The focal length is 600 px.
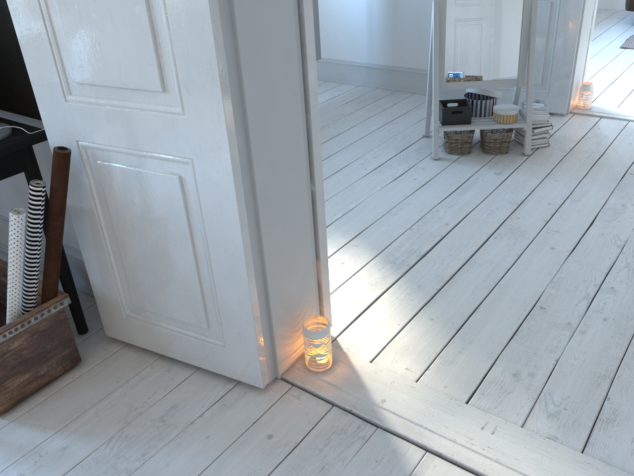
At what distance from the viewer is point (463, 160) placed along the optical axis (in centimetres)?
339

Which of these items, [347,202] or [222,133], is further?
[347,202]

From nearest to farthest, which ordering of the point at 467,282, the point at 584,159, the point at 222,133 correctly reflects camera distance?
the point at 222,133 < the point at 467,282 < the point at 584,159

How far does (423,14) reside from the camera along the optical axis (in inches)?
170

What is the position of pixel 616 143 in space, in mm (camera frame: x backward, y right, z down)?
(-3477, 1743, -548)

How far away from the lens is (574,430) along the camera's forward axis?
1.67 m

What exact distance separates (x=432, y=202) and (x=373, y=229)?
40cm

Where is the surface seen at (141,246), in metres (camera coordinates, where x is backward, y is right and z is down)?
(-1.82, -0.53, 0.02)

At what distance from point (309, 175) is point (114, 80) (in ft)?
1.97

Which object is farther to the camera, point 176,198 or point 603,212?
point 603,212

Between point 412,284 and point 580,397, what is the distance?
0.76 m

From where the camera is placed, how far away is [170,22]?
1385mm

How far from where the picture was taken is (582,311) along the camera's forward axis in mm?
2140

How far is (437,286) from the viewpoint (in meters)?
2.33

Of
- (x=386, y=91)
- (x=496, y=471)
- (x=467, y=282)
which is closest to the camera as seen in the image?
(x=496, y=471)

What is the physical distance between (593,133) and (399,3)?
1.70m

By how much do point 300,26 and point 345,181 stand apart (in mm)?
1675

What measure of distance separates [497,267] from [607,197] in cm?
89

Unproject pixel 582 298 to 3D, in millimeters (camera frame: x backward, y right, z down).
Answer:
(-2203, 980, 225)

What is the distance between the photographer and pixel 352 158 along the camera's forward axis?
11.6 ft

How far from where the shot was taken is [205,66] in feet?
4.58

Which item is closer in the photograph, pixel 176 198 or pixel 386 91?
pixel 176 198

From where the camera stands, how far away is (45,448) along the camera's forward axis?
1741 millimetres
